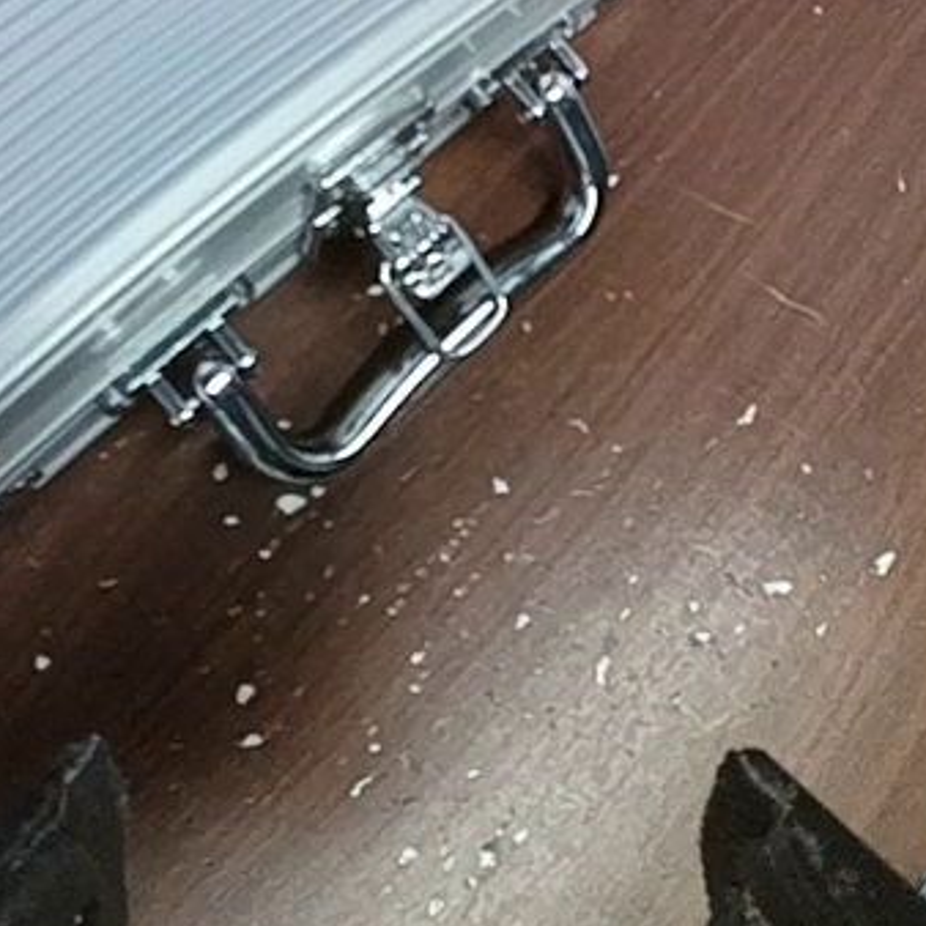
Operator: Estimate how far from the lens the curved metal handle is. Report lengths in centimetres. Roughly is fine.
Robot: 19 cm
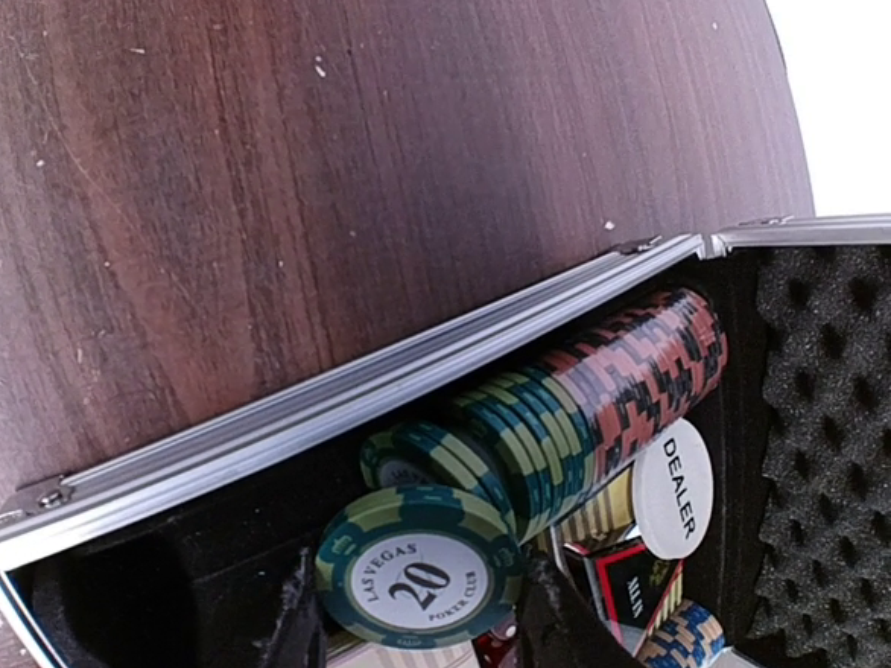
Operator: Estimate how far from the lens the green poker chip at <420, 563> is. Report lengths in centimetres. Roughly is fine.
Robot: 9 cm
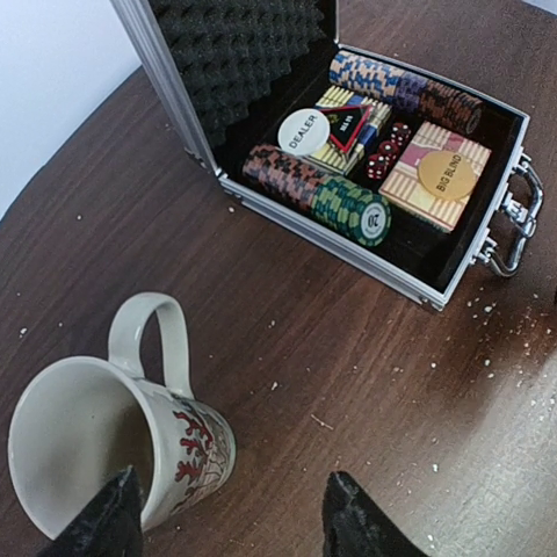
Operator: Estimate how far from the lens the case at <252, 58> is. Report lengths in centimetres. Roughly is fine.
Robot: 28 cm
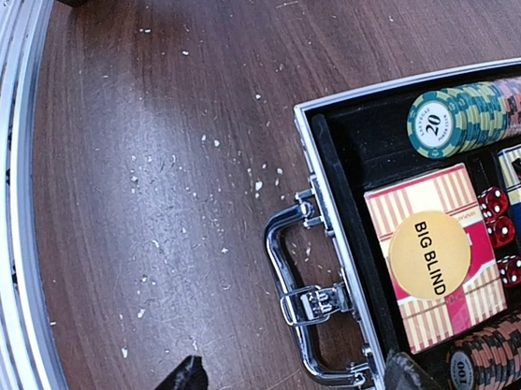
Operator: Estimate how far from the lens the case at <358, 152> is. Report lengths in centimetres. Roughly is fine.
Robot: 19 cm
